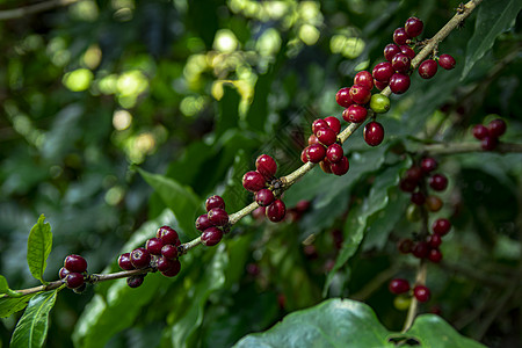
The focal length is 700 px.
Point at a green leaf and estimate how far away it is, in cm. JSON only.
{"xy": [38, 247], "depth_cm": 46.7}
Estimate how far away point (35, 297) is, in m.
0.472
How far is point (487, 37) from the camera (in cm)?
54.8
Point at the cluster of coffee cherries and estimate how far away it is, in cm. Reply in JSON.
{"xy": [266, 188], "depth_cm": 47.0}
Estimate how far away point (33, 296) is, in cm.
47.1
